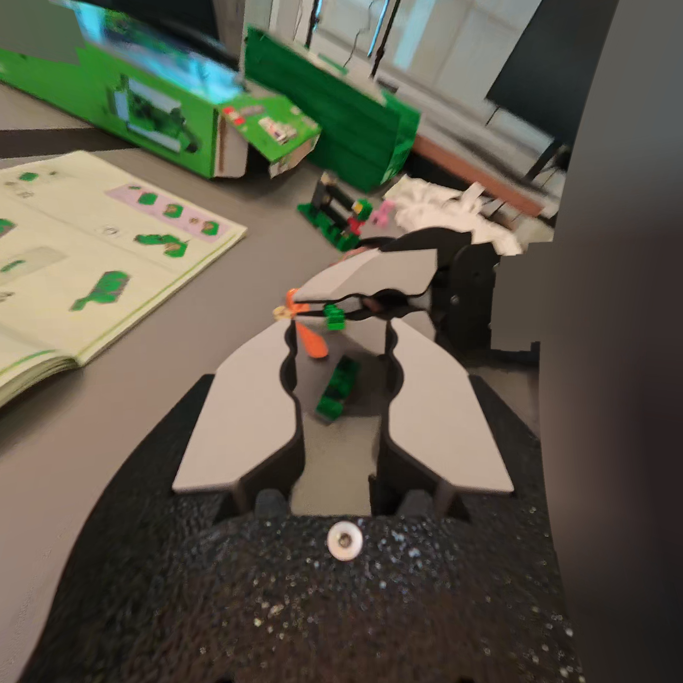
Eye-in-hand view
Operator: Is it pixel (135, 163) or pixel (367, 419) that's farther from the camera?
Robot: Pixel (135, 163).
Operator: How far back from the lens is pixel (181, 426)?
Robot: 75 mm.
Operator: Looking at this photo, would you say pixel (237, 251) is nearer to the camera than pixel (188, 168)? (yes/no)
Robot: Yes.
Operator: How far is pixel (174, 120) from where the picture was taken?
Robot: 313 mm.
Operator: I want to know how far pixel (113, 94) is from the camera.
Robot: 307 mm.
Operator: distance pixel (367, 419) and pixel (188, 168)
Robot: 363 mm.
